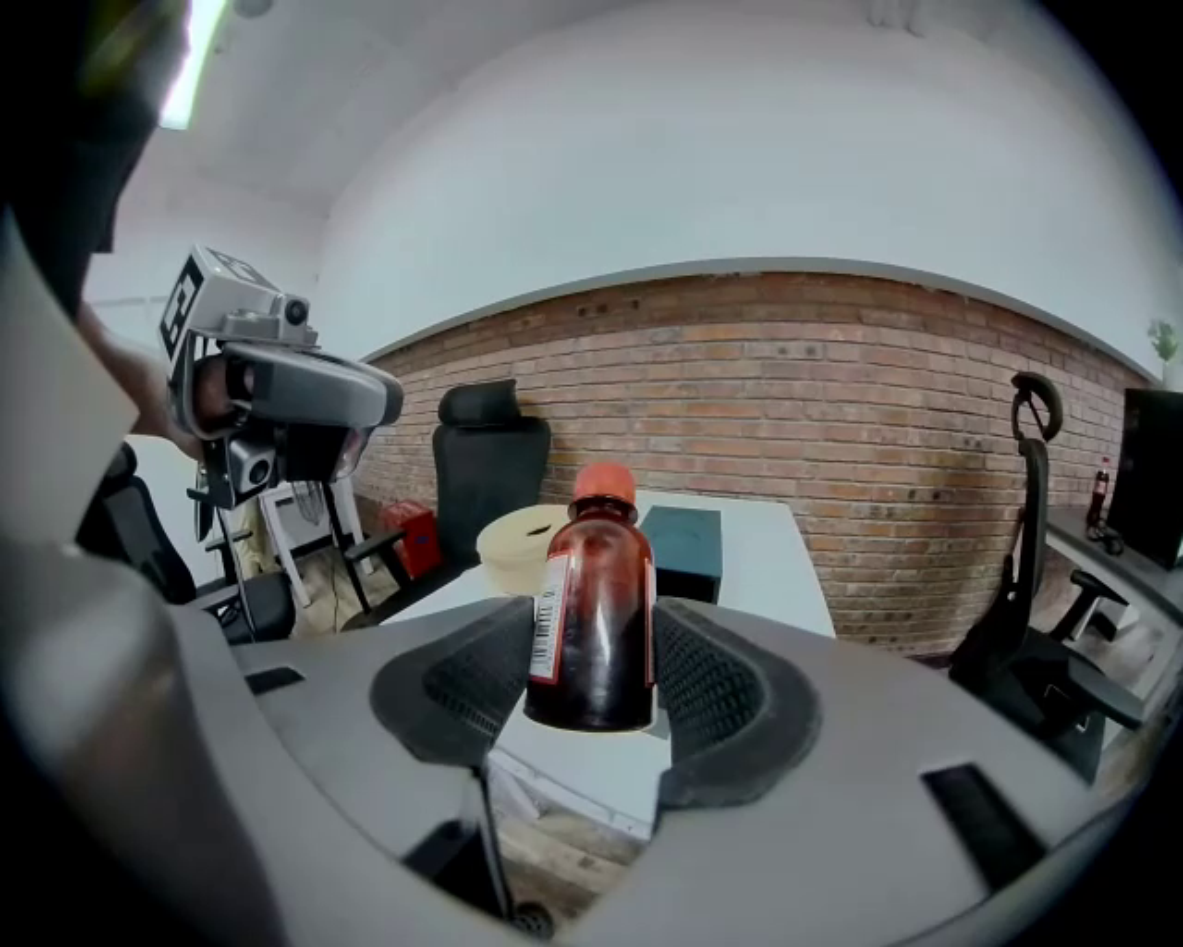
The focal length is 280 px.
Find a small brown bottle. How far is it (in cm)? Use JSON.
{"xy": [592, 611], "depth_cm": 10.2}
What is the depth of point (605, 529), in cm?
11.6
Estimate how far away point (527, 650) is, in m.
0.100
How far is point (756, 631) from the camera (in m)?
0.073
